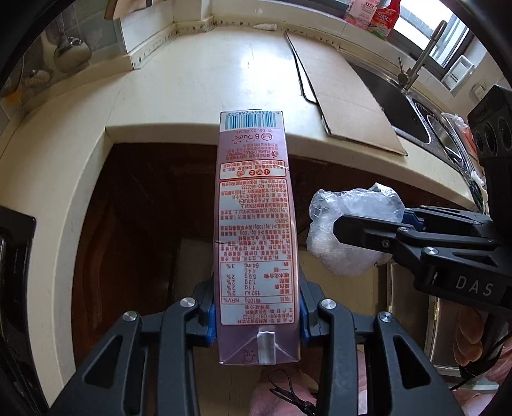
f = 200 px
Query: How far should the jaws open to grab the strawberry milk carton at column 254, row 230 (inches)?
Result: That'd be about 1.4 in.
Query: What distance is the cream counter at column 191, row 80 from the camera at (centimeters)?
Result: Its depth is about 25.1 cm.
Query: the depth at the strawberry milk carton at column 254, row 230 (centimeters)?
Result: Roughly 8.2 cm.
